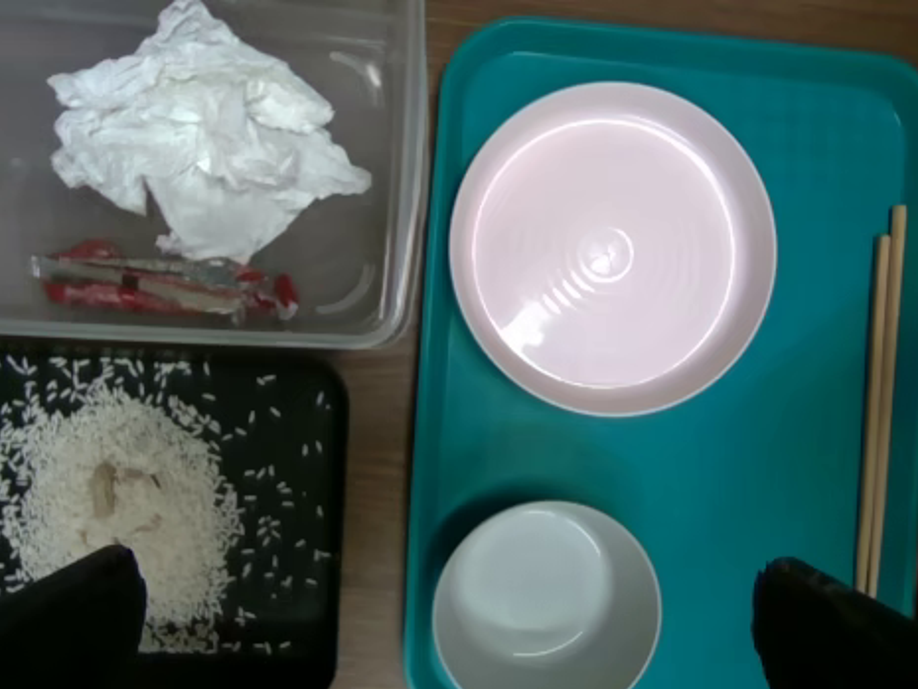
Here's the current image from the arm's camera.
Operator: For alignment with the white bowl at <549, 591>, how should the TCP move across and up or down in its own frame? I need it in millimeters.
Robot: right by 58 millimeters; down by 216 millimeters
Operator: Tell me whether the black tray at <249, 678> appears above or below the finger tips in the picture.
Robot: below
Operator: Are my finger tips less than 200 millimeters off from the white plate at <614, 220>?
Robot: no
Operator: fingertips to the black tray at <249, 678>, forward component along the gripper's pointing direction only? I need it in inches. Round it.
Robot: approximately 7 inches
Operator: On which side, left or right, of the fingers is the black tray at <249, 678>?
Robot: left
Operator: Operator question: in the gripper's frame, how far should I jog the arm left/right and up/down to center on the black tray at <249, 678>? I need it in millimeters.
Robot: left by 116 millimeters; down by 254 millimeters
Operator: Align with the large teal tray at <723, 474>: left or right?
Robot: right
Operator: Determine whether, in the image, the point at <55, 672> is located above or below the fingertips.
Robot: below
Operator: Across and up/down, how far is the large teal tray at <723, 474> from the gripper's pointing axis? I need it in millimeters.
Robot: right by 165 millimeters; down by 162 millimeters
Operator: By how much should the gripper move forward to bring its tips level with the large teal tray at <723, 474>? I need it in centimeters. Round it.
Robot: approximately 25 centimeters
